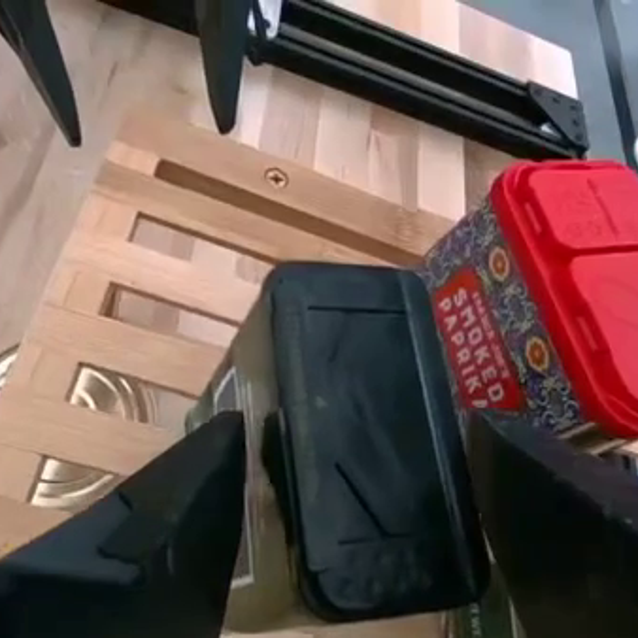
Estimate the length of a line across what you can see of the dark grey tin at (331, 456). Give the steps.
Physical span ≈ 5.8 cm
Edge pixels: (297, 262), (360, 619)
Span in the image = sqrt((360 - 297)^2 + (619 - 262)^2) = 363 px
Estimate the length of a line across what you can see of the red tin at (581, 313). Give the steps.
Physical span ≈ 6.4 cm
Edge pixels: (535, 162), (621, 440)
Span in the image = sqrt((621 - 535)^2 + (440 - 162)^2) = 291 px
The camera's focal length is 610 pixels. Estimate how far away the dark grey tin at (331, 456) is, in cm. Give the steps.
Depth = focal length * physical span / span in the image = 610 * 5.8 / 363 = 9.7 cm
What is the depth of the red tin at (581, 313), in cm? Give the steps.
Depth = focal length * physical span / span in the image = 610 * 6.4 / 291 = 13.4 cm
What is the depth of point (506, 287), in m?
0.139
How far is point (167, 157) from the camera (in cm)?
19.0
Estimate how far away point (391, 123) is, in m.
0.506
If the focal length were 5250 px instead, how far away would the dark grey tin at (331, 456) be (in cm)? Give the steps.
Depth = focal length * physical span / span in the image = 5250 * 5.8 / 363 = 83.9 cm
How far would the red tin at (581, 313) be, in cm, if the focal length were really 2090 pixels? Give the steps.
Depth = focal length * physical span / span in the image = 2090 * 6.4 / 291 = 46.0 cm
